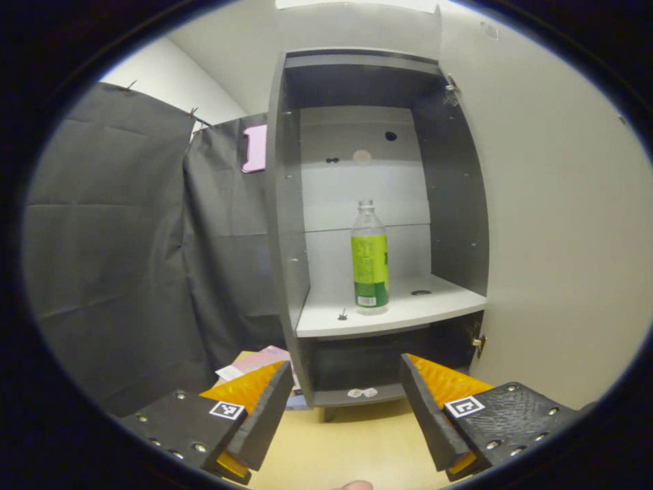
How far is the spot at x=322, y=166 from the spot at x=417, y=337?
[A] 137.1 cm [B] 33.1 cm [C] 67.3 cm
[C] 67.3 cm
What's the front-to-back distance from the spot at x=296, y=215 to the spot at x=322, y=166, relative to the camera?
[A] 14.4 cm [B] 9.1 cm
[A] 14.4 cm
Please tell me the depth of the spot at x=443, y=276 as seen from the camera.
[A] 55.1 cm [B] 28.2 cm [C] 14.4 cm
[A] 55.1 cm
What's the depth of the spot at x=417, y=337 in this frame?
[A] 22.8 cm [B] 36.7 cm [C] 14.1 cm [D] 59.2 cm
[D] 59.2 cm
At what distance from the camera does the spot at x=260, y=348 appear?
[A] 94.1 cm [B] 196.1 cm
[A] 94.1 cm
